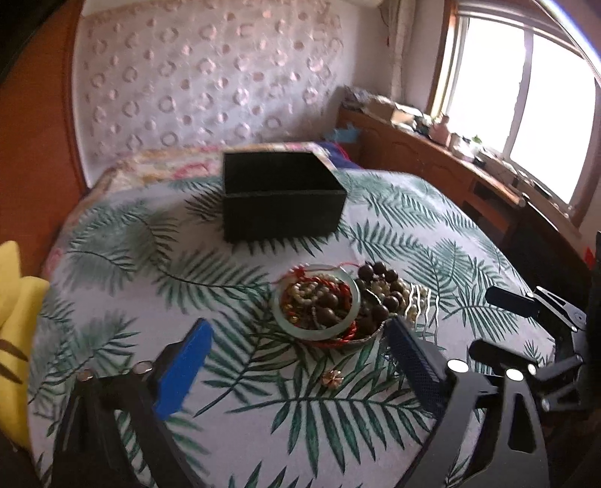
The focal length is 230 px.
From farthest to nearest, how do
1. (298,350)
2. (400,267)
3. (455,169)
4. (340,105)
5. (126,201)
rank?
1. (340,105)
2. (455,169)
3. (126,201)
4. (400,267)
5. (298,350)

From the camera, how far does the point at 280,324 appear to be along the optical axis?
0.545 feet

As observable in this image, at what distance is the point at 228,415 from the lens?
0.392ft

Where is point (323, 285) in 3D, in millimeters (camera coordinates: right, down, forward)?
(19, 24, 185)

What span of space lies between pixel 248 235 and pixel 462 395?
21.8 centimetres

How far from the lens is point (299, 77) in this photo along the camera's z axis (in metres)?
1.596

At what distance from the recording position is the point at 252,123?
1.786 meters

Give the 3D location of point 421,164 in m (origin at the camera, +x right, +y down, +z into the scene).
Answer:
(0.813, -0.608, 1.313)

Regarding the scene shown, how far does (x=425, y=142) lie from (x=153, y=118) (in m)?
2.088

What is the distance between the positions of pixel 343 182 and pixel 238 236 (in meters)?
0.230

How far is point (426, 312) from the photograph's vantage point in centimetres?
20.0

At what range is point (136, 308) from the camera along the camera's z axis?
16.1cm

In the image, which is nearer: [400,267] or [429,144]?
[400,267]

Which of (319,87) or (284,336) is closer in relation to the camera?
(284,336)

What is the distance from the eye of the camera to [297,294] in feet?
0.598

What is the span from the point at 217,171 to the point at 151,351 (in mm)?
1008

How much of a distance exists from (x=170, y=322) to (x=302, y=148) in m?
1.391

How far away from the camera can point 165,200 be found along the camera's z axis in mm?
279

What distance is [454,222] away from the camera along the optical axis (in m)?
0.348

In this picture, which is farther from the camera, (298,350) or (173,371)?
(298,350)

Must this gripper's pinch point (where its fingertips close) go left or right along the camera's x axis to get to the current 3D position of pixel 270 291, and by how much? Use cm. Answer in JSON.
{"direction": "left", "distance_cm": 2.6}

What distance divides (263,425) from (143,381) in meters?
0.097

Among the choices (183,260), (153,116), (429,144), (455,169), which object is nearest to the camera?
(183,260)

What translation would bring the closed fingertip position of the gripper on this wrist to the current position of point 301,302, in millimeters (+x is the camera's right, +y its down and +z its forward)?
(1, 2, 48)

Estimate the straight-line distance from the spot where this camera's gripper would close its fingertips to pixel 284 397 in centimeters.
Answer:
6.2

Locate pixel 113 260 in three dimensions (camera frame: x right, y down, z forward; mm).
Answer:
(-204, 6, 191)

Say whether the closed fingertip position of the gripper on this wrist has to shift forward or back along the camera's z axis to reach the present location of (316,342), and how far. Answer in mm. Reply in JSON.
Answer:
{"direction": "forward", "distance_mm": 31}
